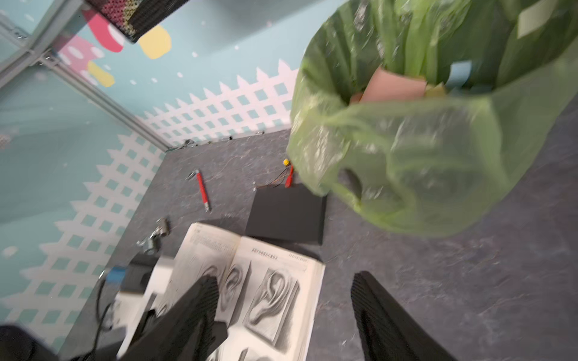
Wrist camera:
The book, left or right of the fingertips, and how much?

2.8 cm to the left

Out of the crinkly green-bagged bin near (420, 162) and the pink sticky note near (388, 87), which is closer to the end effector?

the crinkly green-bagged bin

In the direction the fingers point, how far is the book ahead of the jaws?

18.2 cm

